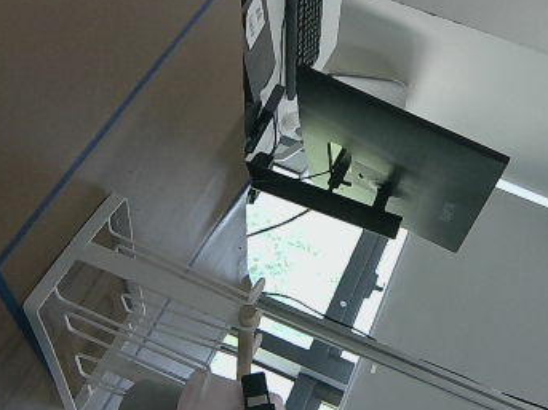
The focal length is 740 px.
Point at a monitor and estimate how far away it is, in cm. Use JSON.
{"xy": [377, 155], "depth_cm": 114.8}
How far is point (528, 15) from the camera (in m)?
2.404
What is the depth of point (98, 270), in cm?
71.7
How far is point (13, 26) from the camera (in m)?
0.466
